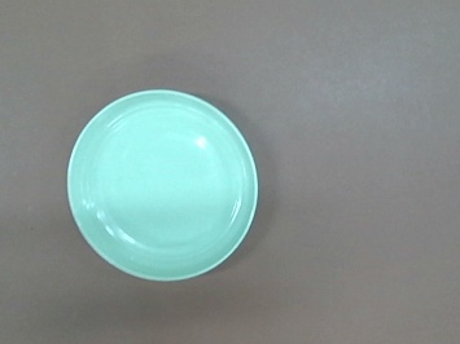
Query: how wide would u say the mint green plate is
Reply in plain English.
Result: Around 20 cm across.
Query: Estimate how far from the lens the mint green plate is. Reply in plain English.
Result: Maybe 54 cm.
